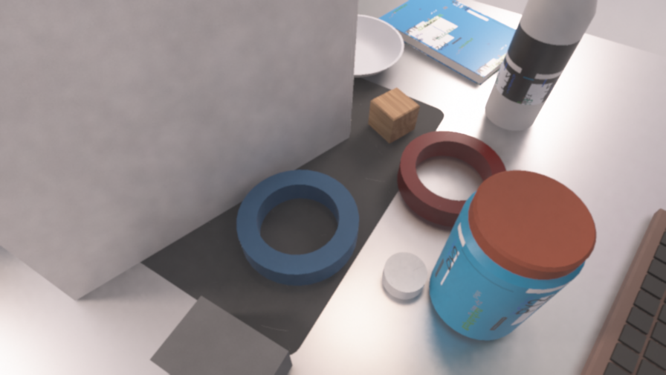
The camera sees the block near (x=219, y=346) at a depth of 0.30 meters.
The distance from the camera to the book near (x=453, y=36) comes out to 0.57 meters.
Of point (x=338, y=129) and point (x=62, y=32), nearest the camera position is point (x=62, y=32).
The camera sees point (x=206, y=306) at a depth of 0.31 meters.
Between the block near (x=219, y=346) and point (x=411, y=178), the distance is 0.23 meters.
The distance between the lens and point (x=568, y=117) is 0.50 meters.
